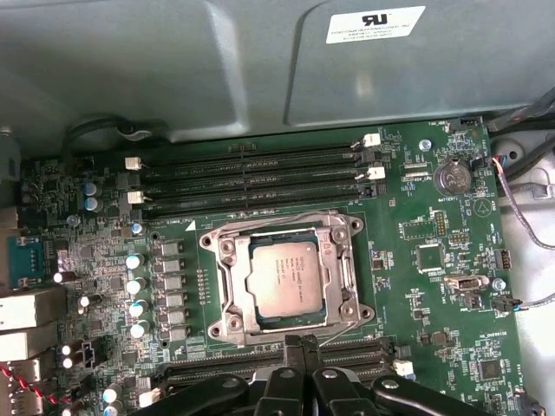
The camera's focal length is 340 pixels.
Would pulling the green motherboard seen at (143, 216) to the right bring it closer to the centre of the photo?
yes
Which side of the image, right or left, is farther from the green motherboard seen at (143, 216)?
right
